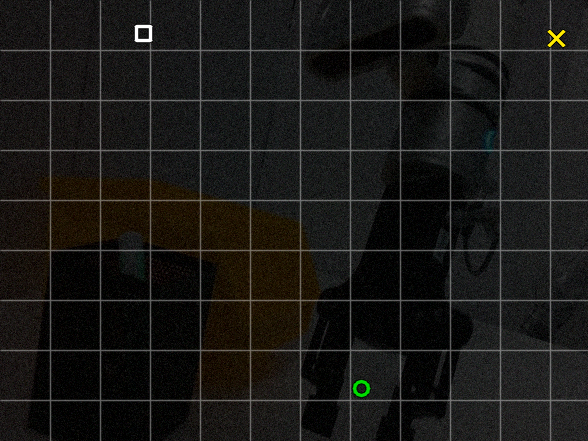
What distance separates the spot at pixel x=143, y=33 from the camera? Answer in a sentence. The spot at pixel x=143, y=33 sits 607 mm from the camera.
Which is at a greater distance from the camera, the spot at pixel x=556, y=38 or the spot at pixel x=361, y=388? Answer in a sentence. Seen from the camera, of the spot at pixel x=556, y=38 and the spot at pixel x=361, y=388 the further one is the spot at pixel x=556, y=38.
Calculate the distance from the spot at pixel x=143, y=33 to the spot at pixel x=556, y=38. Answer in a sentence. The Euclidean distance from the spot at pixel x=143, y=33 to the spot at pixel x=556, y=38 measures 528 mm.
